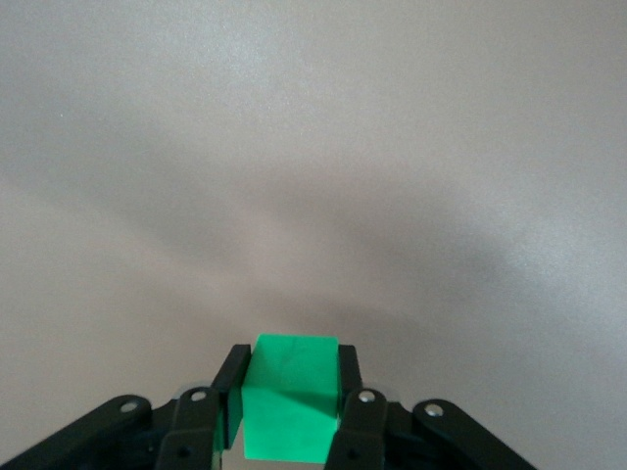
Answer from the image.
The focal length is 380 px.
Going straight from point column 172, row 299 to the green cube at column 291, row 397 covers 6.6 inches.
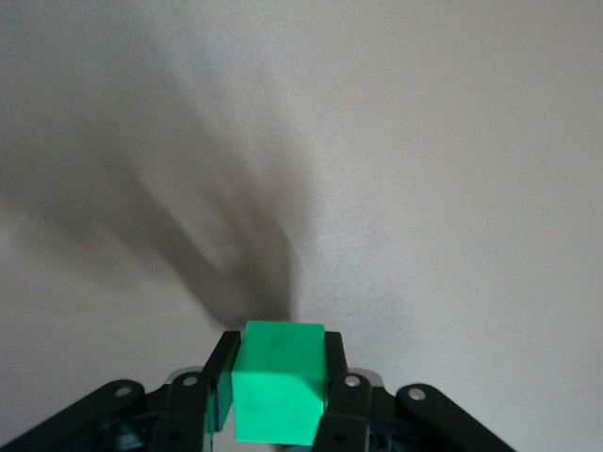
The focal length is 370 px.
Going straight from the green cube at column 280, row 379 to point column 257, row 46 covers 5.2 inches.
